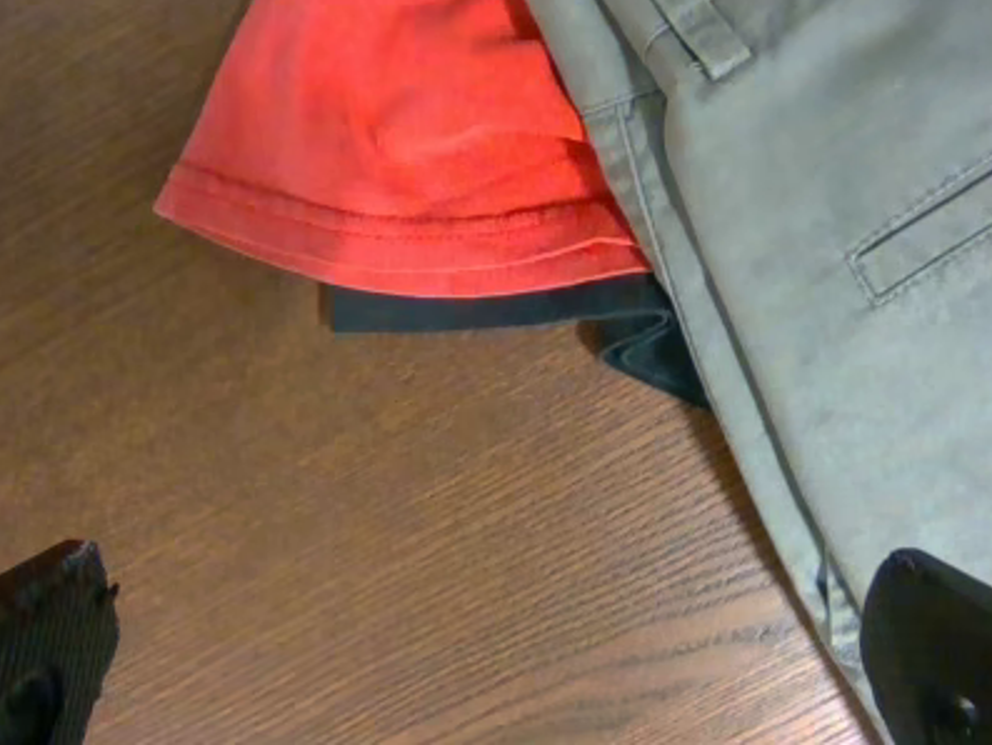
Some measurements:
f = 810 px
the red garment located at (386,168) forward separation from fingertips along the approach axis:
5.5 in.
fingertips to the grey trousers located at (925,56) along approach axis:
4.7 in.
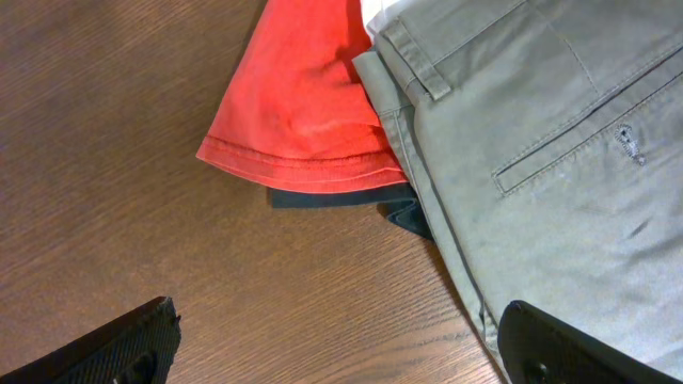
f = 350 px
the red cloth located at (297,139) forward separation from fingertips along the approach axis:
5.5 in.
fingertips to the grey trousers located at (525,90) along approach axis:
4.7 in.
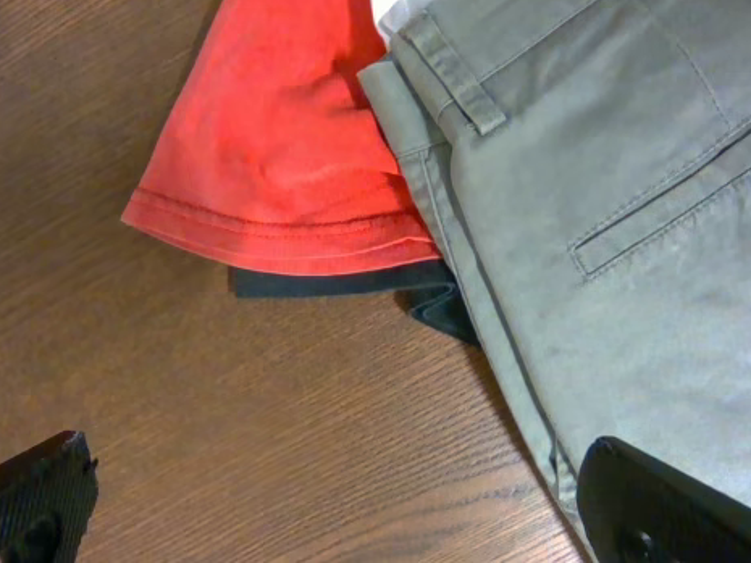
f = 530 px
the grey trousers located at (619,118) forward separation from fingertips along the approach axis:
4.7 in.
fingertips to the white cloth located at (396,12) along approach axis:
6.0 in.
